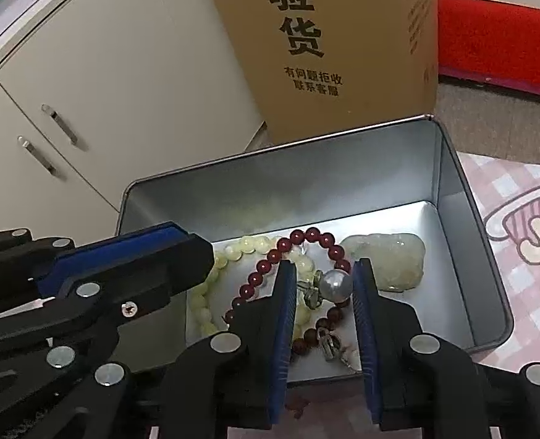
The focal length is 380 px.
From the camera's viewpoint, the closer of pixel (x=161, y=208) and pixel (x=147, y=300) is pixel (x=147, y=300).
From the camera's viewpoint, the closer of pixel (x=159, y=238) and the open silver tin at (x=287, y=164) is pixel (x=159, y=238).
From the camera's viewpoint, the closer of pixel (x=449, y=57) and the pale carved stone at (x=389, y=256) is the pale carved stone at (x=389, y=256).
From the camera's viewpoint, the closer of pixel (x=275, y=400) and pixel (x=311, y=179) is pixel (x=275, y=400).
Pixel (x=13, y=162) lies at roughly 0.558 meters from the camera.
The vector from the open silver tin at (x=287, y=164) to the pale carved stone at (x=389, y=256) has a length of 0.068 meters.
